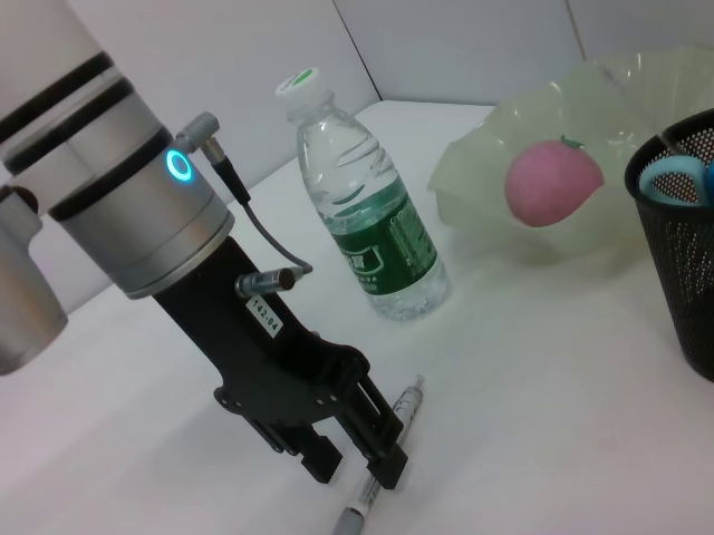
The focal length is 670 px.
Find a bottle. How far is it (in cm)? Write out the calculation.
Pixel: (374, 223)
Opposite edges: (298, 74), (419, 316)
Apparent size = √((419 − 298)² + (316 − 74)²) = 271 px
Physical size ≈ 18.2 cm
Distance from the camera = focal length × physical size / apparent size = 670 × 18.2 / 271 = 45.0 cm
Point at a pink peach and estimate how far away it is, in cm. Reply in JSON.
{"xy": [552, 178], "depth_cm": 44.3}
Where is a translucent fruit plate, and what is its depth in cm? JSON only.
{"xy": [474, 167], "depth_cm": 53.4}
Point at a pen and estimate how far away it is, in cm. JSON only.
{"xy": [408, 401], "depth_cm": 40.3}
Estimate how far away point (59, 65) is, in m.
0.25
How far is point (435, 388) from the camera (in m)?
0.41
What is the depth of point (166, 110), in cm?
81.7
